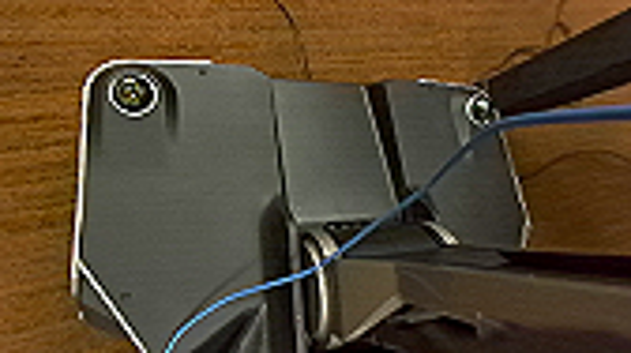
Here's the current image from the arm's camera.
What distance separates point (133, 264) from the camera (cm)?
The range from the camera to point (133, 264) is 36.9 centimetres.

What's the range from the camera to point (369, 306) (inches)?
The depth of point (369, 306) is 11.6 inches.

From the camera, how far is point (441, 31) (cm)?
In this image, the depth of point (441, 31) is roughly 90.8 centimetres.

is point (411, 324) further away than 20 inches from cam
No

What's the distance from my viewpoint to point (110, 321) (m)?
From the lens, point (110, 321) is about 0.355 metres away.

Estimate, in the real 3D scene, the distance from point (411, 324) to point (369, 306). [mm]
The 3D distance between point (411, 324) and point (369, 306) comes to 36 millimetres.

